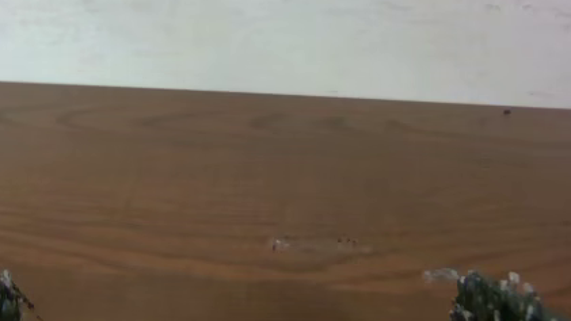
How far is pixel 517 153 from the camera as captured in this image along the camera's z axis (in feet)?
1.725

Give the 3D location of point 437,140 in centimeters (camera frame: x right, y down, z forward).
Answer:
(17.4, -2.4, 53.9)

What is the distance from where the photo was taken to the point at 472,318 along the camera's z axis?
0.094 metres

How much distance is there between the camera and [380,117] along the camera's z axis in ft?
1.894

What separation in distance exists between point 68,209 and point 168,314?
15.1 cm

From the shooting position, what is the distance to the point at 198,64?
1.915ft

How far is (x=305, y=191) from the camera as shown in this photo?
0.424 m

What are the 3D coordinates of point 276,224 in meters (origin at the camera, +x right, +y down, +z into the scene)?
(-0.009, 0.054, 0.378)

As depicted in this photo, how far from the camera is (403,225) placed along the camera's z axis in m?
0.394

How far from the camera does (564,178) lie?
0.488 m

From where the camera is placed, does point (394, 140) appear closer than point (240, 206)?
No

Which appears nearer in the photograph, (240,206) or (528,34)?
(240,206)

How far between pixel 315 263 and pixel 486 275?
12.8cm

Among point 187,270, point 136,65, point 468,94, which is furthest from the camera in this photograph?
point 468,94

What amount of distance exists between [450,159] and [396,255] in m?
0.185

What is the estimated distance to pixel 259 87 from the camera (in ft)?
1.984

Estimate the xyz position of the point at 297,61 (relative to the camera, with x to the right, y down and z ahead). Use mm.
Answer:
(14, -131, 589)

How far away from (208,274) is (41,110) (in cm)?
35.2

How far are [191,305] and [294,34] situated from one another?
1.271 feet

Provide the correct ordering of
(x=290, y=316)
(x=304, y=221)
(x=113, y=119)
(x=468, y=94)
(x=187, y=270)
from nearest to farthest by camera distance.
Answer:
(x=290, y=316)
(x=187, y=270)
(x=304, y=221)
(x=113, y=119)
(x=468, y=94)

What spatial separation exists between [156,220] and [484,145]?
38.1 cm

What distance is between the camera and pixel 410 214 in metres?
0.409

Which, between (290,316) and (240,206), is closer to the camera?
(290,316)
